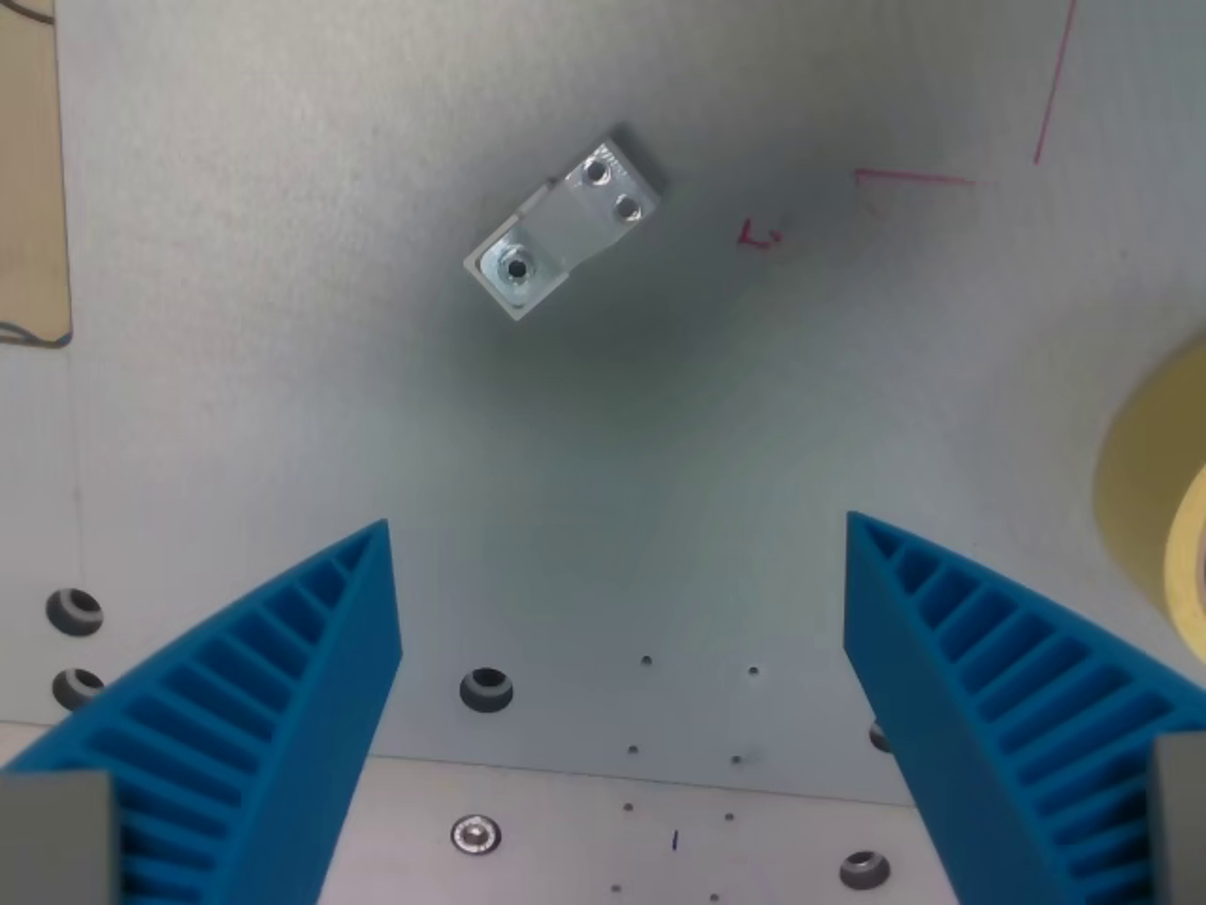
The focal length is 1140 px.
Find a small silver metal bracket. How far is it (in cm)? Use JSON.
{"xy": [562, 225], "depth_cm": 29.8}
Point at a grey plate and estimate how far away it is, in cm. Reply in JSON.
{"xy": [622, 453], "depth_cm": 35.3}
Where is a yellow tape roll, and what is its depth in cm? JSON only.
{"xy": [1159, 479], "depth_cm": 33.3}
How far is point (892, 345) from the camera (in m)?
0.34
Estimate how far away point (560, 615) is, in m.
0.38
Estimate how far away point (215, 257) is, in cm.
32.8
